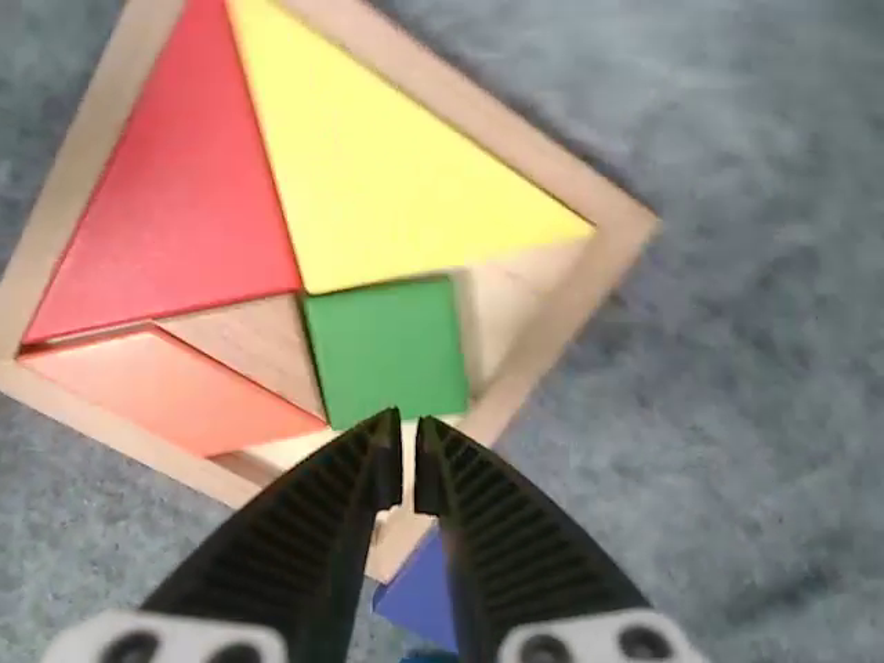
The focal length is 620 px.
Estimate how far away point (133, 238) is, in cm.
14.9
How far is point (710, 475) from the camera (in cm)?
17.8
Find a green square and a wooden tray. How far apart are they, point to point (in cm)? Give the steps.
Green square: at (386, 348), depth: about 15.4 cm
Wooden tray: at (625, 229), depth: about 14.9 cm
Gap across the image: about 6.5 cm
Depth gap = 15.4 - 14.9 = 0.5 cm
Straight-line distance = sqrt(gap across the image^2 + depth gap^2) = sqrt(6.5^2 + 0.5^2) = 6.5 cm
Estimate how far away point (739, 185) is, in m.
0.156
